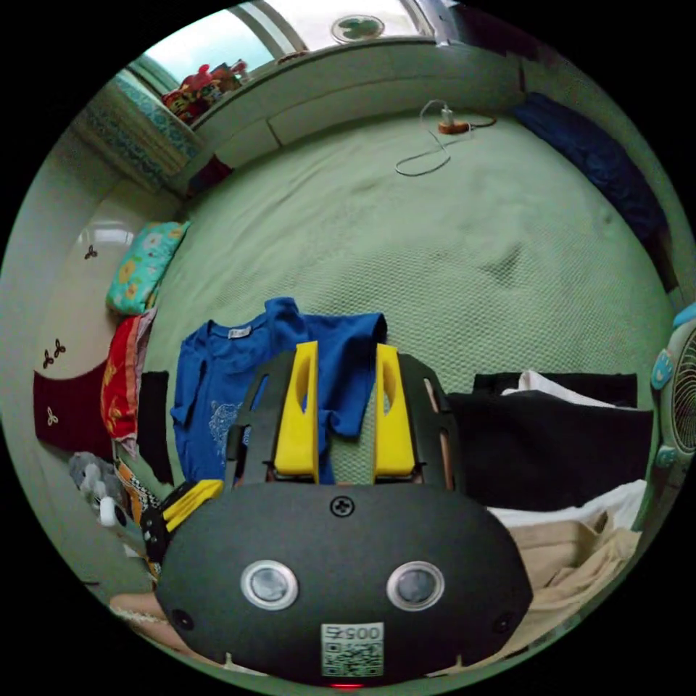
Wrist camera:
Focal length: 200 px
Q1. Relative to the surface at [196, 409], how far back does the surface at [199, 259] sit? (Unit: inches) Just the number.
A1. 9.2

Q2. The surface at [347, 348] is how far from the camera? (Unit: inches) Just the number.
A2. 12.1

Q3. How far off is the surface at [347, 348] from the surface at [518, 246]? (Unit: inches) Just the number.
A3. 14.4

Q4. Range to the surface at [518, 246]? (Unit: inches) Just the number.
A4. 10.5

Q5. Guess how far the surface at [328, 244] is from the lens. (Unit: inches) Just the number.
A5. 16.3

